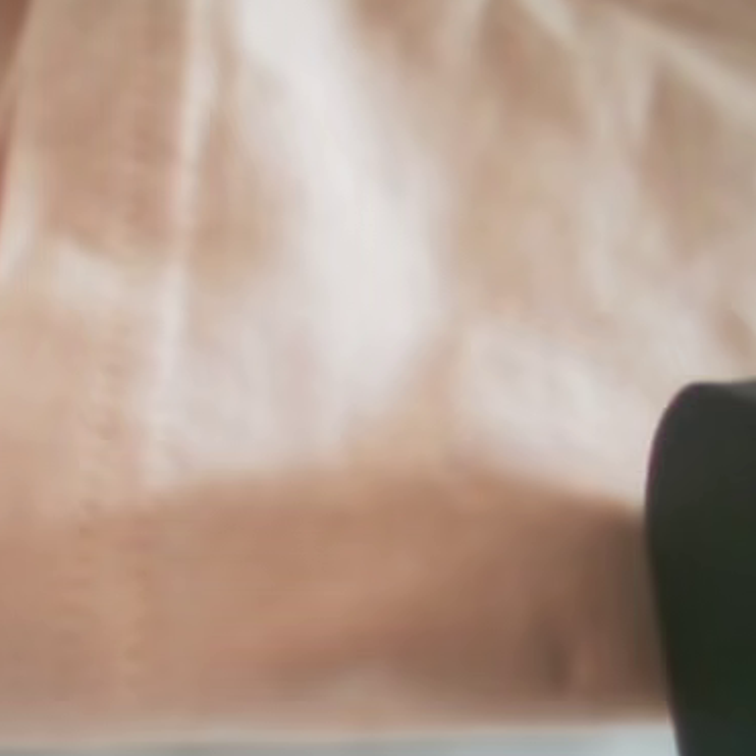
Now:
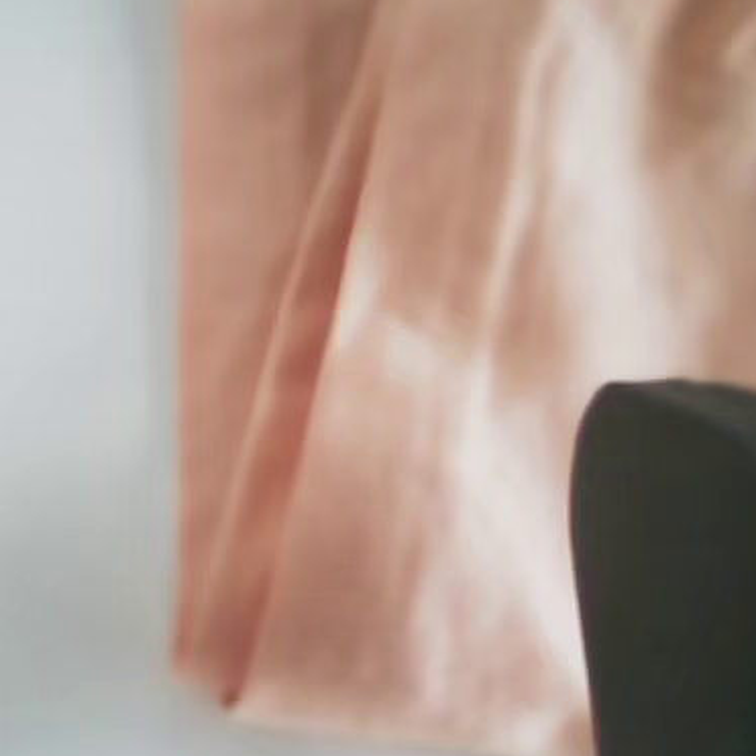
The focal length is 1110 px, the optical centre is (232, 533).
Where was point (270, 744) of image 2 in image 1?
out of view
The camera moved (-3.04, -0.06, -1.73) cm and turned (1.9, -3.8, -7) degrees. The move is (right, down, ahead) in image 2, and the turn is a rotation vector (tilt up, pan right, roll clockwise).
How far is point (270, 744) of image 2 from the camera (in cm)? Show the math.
In image 1: out of view, so can't triangulate
Depth ≈ 14.0 cm
